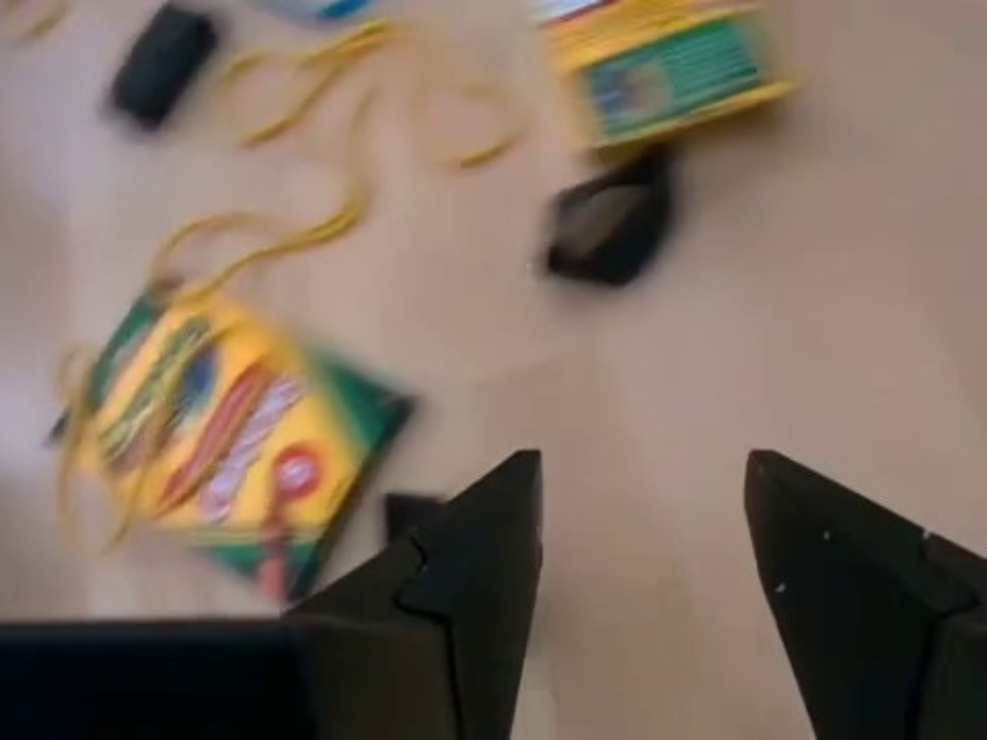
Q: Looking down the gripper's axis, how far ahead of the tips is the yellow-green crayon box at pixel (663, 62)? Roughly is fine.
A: 16 centimeters ahead.
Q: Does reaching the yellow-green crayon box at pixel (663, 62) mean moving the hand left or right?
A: Right, as far as I can tell.
